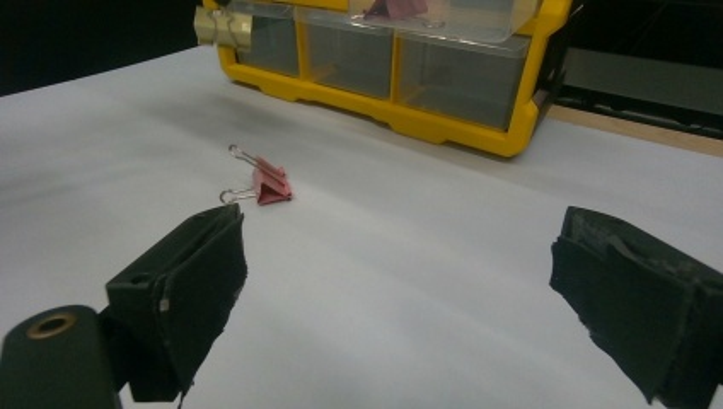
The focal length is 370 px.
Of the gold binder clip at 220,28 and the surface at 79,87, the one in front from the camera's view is the gold binder clip at 220,28.
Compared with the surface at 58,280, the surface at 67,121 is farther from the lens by 177 mm.
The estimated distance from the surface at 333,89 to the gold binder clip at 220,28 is 128 mm.
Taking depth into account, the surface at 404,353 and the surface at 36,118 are 489 mm apart.
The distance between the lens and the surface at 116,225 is 276 mm.
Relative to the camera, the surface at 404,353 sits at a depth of 194 mm.
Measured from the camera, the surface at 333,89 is 417 mm away.
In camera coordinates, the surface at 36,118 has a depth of 422 mm.
